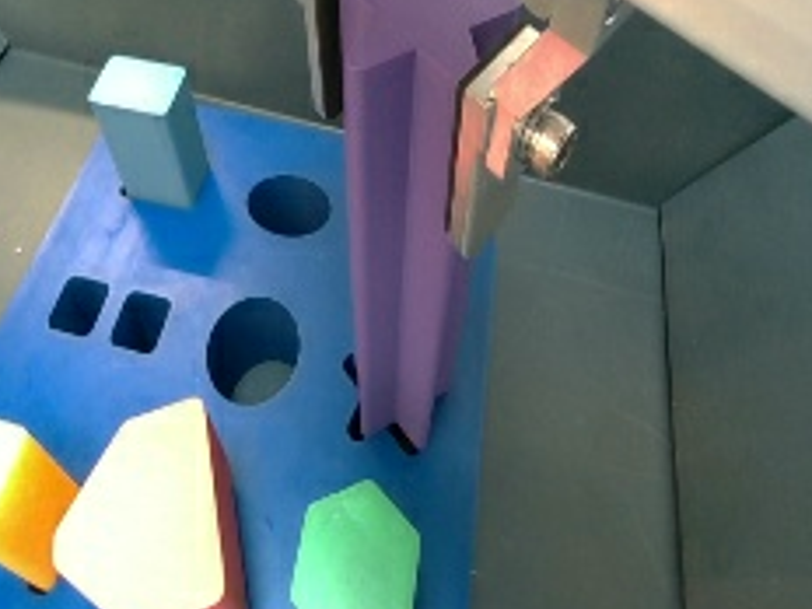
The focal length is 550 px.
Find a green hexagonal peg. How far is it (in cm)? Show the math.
Pixel: (358, 554)
Edge pixels: (296, 579), (414, 592)
Size in pixels = sqrt((414 - 296)^2 + (592 - 579)^2) = 119 px
Actual size: about 3.5 cm
Distance = focal length * actual size / size in pixels = 550 * 3.5 / 119 = 16.2 cm
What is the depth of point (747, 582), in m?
0.235
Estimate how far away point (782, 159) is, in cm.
30.3
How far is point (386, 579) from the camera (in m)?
0.163
